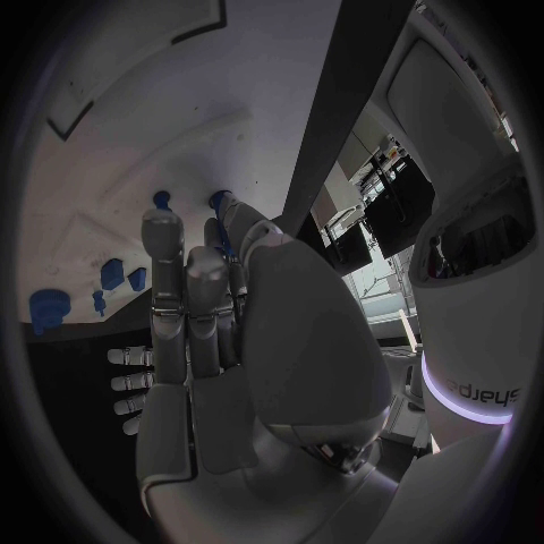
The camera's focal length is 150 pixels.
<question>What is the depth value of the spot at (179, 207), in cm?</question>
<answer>10.7 cm, roughly.</answer>
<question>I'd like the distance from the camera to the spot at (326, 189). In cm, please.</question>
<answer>127.9 cm, roughly.</answer>
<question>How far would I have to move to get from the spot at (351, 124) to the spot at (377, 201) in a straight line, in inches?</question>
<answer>I'd say 44.0 in.</answer>
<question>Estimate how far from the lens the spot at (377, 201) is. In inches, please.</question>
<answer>About 36.1 in.</answer>
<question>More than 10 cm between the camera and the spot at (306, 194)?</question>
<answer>yep</answer>
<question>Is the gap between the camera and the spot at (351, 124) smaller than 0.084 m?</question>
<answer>nope</answer>
